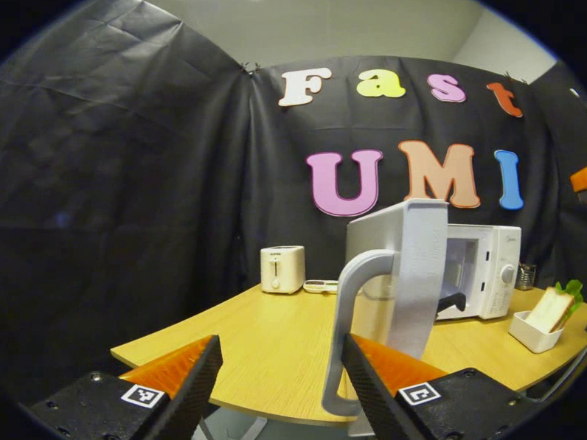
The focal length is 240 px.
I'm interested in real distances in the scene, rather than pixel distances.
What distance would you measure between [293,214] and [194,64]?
0.857 m

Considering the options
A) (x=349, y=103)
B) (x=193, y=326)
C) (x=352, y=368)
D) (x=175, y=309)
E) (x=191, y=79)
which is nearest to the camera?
(x=352, y=368)

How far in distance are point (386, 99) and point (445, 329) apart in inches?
40.63

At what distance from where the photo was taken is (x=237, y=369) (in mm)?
276

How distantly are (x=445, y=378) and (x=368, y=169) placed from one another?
36.44 inches

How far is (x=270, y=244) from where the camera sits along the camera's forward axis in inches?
39.57

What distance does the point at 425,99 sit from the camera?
32.98 inches

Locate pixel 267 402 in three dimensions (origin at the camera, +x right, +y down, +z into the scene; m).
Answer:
(-0.026, 0.248, 0.202)

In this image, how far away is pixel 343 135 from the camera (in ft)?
3.120

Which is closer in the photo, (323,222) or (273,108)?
(323,222)

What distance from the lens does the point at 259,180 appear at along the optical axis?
3.405 feet

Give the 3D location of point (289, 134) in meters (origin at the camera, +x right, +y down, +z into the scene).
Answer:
(-0.013, -0.453, 1.036)

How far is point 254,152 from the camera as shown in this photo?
41.66 inches

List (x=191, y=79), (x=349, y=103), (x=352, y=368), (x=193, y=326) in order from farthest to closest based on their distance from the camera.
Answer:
(x=349, y=103)
(x=191, y=79)
(x=193, y=326)
(x=352, y=368)

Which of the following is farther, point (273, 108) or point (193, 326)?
point (273, 108)

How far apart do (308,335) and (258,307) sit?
0.716 ft

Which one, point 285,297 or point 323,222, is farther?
point 323,222

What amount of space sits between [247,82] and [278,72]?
7.68 inches

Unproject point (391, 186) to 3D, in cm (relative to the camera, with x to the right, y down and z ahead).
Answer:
(38.8, -15.5, 86.6)

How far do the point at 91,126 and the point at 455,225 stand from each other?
2.760ft

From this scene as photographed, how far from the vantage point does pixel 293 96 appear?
3.489 ft

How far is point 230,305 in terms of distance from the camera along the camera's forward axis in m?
0.600

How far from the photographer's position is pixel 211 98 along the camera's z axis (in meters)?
0.828
